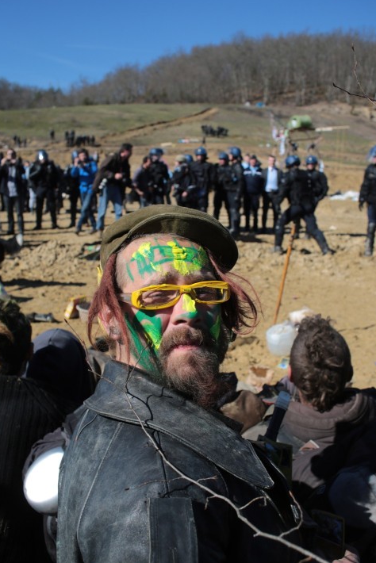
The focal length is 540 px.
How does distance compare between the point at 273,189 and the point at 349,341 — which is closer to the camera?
the point at 349,341

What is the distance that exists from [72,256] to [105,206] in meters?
1.66

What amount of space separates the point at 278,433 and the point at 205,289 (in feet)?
3.87

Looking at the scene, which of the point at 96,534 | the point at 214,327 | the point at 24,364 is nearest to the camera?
the point at 96,534

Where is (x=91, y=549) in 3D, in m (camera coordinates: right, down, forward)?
(-0.21, 0.59, 1.18)

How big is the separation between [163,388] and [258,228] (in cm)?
1374

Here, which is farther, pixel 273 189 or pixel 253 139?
pixel 253 139

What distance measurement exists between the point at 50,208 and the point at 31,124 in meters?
40.0

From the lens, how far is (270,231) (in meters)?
14.6

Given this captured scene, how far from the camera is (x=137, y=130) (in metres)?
46.8

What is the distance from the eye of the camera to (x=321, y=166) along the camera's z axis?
21.9 m

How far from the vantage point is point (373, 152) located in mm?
10733

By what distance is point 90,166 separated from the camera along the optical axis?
1389cm

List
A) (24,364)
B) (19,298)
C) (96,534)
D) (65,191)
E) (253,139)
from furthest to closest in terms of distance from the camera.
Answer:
(253,139) > (65,191) > (19,298) > (24,364) > (96,534)

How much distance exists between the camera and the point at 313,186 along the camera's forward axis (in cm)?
1119

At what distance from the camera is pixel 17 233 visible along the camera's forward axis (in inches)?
527

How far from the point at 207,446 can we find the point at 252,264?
9446 millimetres

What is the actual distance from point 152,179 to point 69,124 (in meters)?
39.4

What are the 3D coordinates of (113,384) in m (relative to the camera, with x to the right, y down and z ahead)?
(-0.20, 0.28, 1.47)

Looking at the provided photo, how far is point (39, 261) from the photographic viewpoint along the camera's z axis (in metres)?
10.4

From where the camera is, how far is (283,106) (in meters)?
71.8

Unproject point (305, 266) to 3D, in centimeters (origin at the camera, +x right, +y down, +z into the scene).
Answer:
(226, -30, 1040)
